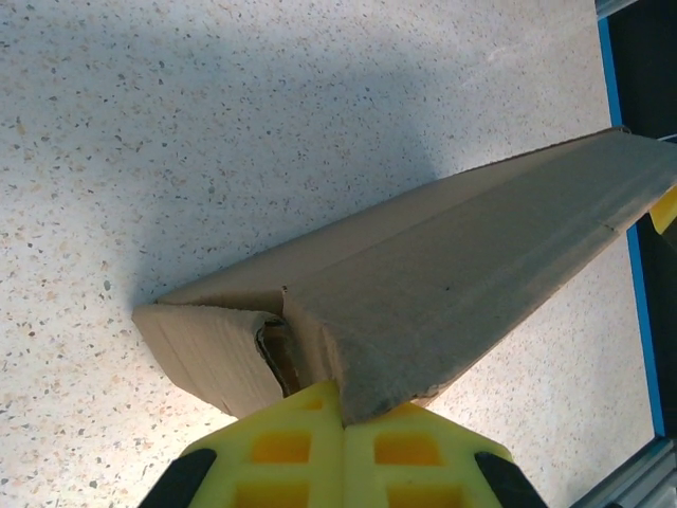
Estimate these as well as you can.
Q1. In this picture, the box @ (455,275) is left of the gripper or right? Tell me briefly.
A1. From what I can see, right.

